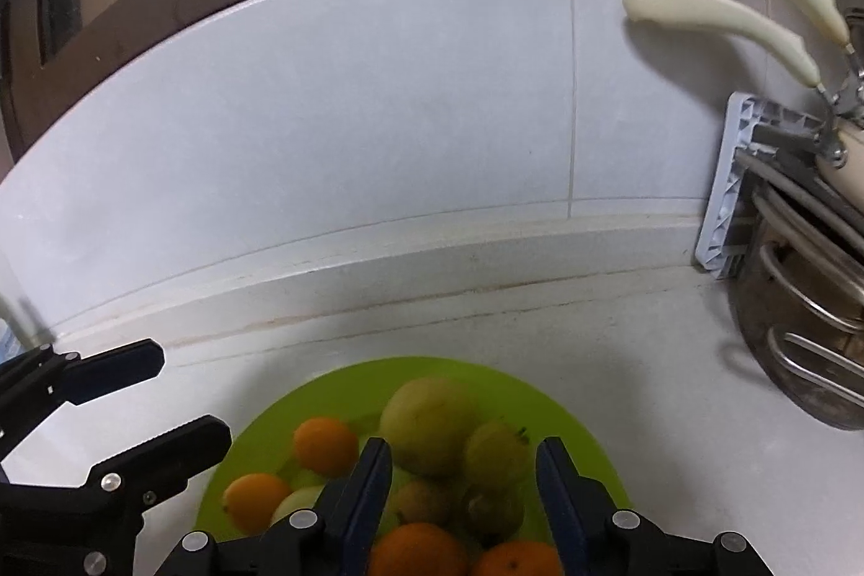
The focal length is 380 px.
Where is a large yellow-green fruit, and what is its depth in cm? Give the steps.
Location: (428, 419)
Edge pixels: (409, 470), (445, 377)
Size in the image = √((445 - 409)² + (470 - 377)²) = 100 px
Real size ≈ 4.5 cm
Distance = focal length · real size / size in the image = 380 · 4.5 / 100 = 17.1 cm
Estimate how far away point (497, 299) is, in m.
0.288
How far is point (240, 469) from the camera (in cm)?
17.9
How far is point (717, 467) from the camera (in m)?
0.174
